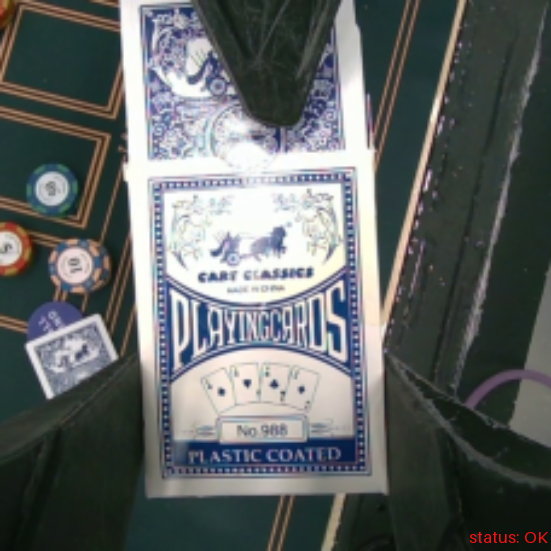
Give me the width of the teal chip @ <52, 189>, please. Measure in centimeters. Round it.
4 cm
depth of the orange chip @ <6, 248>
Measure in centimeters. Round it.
38 cm
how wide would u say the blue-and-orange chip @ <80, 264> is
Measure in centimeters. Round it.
5 cm
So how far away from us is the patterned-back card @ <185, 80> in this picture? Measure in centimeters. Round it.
13 cm
